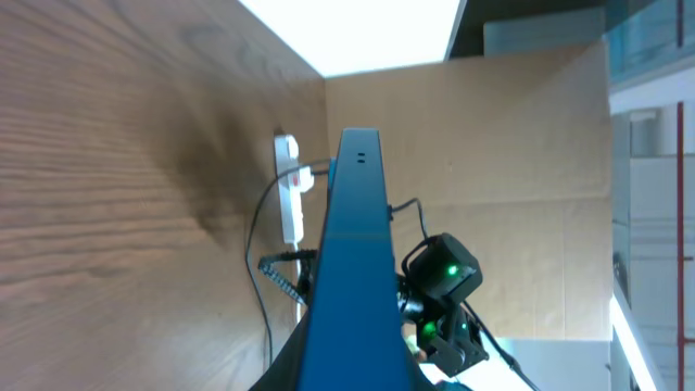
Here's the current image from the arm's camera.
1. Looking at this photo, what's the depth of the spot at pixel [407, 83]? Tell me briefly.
The distance between the lens and the spot at pixel [407, 83] is 102.5 cm.
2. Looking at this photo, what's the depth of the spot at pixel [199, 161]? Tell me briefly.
The distance between the lens and the spot at pixel [199, 161] is 43.3 cm.
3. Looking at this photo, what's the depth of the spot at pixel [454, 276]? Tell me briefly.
The distance between the lens and the spot at pixel [454, 276] is 39.2 cm.
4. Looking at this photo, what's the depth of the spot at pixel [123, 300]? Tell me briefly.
The distance between the lens and the spot at pixel [123, 300] is 31.0 cm.
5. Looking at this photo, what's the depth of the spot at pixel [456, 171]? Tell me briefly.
The distance between the lens and the spot at pixel [456, 171] is 102.5 cm.
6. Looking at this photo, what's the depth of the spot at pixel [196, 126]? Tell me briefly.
The distance between the lens and the spot at pixel [196, 126] is 43.2 cm.
